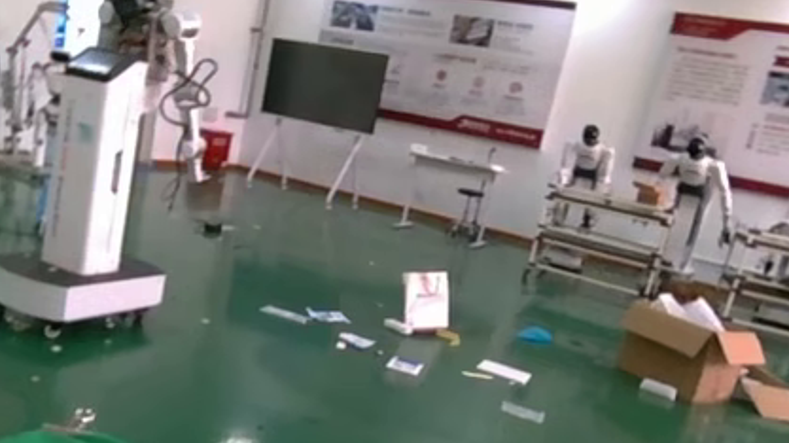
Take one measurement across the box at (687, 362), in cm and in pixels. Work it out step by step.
Actual span ≈ 37.6 cm
Opposite edges: (678, 392), (699, 325)
Span in pixels = √((699 − 678)² + (392 − 325)²) = 70 px
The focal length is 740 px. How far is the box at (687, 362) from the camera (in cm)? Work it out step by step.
Depth = focal length × actual span / span in pixels = 740 × 37.6 / 70 = 397.5 cm
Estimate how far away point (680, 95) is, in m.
7.005
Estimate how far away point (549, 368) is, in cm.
410.3
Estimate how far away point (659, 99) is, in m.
7.091
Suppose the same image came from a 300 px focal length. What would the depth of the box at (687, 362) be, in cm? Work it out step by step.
Depth = focal length × actual span / span in pixels = 300 × 37.6 / 70 = 161.1 cm
